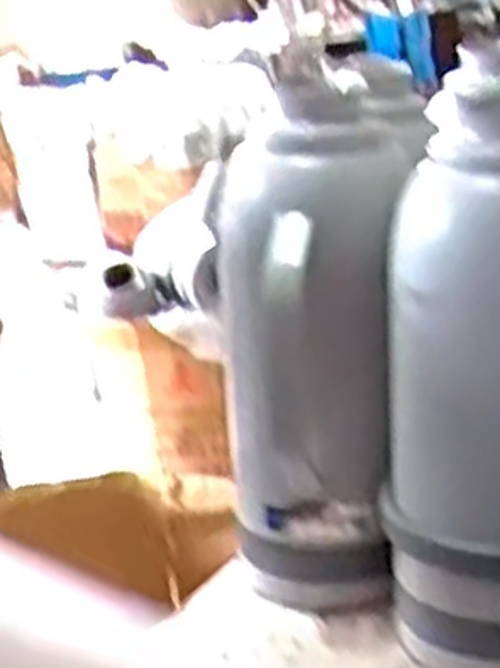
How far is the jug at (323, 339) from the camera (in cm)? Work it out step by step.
Edge pixels: (320, 63), (292, 608)
Real size ≈ 41.2 cm
Size in pixels = sqrt((320 - 292)^2 + (608 - 63)^2) = 546 px
Focal length ≈ 1140 px
Depth = focal length * real size / size in pixels = 1140 * 41.2 / 546 = 86.0 cm
